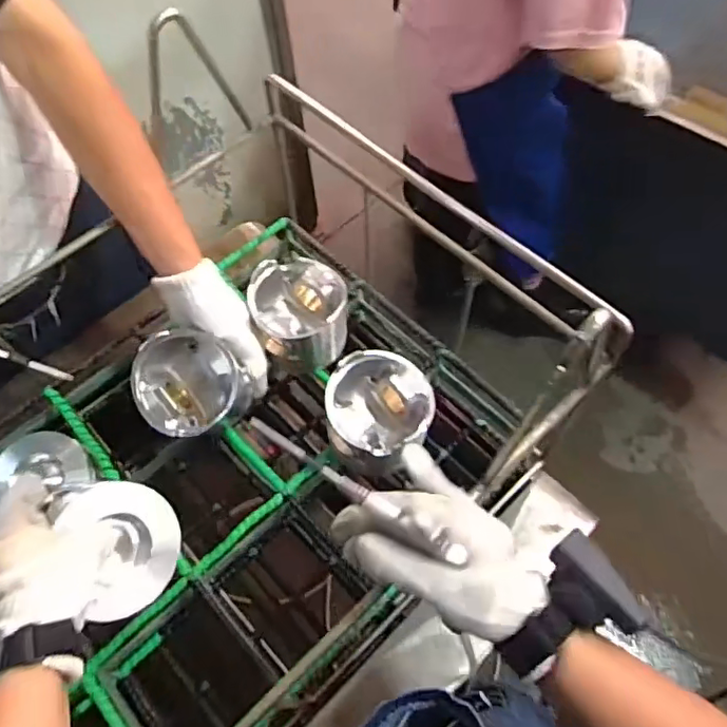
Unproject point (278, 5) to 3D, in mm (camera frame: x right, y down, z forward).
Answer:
(-182, -762, 1277)

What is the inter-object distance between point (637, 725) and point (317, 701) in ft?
1.298

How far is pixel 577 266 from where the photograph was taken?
4.526 feet

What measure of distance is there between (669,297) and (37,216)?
4.152ft

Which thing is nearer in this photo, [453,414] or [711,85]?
[453,414]

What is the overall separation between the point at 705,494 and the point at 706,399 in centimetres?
22.7

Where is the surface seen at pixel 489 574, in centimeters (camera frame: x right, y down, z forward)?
(8.5, 14.3, 40.5)

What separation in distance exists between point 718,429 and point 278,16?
1.389 m

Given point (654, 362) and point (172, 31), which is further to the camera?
point (654, 362)

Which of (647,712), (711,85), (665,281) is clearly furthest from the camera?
(711,85)

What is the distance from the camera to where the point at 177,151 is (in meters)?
1.318

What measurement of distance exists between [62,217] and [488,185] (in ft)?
2.743

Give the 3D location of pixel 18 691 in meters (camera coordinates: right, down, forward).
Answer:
(-0.221, 0.210, 0.383)

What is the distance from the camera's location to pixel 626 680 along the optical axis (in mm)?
371

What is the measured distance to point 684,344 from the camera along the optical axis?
56.05 inches

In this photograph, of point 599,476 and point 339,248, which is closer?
point 599,476

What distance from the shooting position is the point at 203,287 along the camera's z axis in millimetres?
642

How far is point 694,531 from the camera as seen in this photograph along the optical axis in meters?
1.431

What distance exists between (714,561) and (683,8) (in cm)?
157.0

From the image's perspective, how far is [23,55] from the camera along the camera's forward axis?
54.7 cm

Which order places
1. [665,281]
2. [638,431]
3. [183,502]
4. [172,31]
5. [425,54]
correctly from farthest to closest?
[638,431] → [665,281] → [172,31] → [425,54] → [183,502]

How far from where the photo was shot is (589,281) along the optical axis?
4.651 ft

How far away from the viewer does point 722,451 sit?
1438 mm
